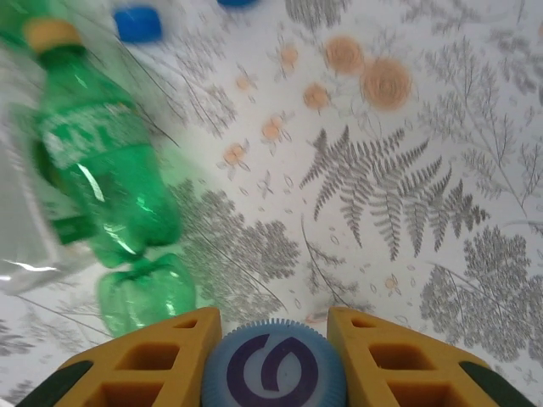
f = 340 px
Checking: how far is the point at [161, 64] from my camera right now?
Maybe 252 mm.
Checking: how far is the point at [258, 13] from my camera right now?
Maybe 254 mm.
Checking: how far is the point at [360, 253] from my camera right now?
Maybe 270 mm.
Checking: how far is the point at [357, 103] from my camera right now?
Maybe 263 mm.
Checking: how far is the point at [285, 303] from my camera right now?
Maybe 268 mm.
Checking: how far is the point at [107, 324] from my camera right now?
Maybe 211 mm.
